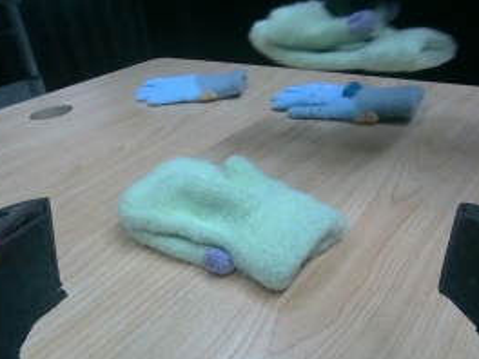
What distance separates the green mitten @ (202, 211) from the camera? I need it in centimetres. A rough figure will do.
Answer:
It's about 21 centimetres away.
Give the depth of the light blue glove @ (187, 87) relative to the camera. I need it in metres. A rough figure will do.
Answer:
About 0.45 metres.
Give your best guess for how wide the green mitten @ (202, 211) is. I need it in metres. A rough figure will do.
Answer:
About 0.11 metres.
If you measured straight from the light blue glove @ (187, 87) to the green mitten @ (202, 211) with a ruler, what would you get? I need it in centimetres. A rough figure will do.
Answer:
Close to 27 centimetres.
